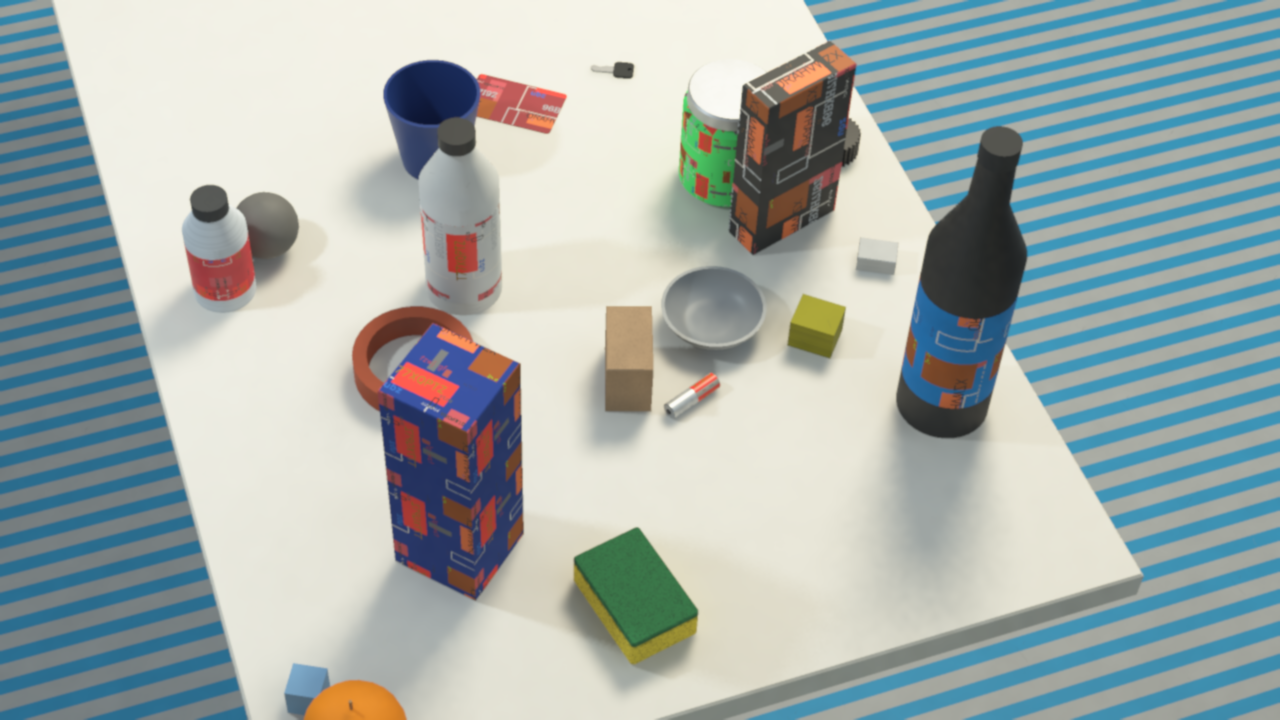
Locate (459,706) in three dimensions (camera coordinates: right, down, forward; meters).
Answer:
(-0.131, 0.252, 1.565)

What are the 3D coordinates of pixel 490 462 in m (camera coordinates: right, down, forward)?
(-0.106, 0.073, 1.523)

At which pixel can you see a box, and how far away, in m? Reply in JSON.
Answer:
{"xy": [454, 459], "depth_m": 1.490}

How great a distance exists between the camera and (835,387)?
5.780 ft

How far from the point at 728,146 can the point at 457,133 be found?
262 mm

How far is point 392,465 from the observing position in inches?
60.60

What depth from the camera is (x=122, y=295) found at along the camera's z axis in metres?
2.92

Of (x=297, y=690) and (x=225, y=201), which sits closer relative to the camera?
(x=297, y=690)

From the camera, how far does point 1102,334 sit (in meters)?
2.93

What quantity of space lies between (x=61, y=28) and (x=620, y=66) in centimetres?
52.2

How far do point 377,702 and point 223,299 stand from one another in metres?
0.44

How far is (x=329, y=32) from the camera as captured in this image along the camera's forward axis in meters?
2.01

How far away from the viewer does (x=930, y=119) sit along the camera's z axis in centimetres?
317.6

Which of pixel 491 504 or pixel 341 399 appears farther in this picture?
pixel 341 399

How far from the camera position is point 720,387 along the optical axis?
1758mm

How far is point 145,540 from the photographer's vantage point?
2.67 metres

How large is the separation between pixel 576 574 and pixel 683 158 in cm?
42.6

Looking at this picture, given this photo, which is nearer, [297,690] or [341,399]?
[297,690]

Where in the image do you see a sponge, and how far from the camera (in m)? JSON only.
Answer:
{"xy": [635, 595], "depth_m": 1.592}
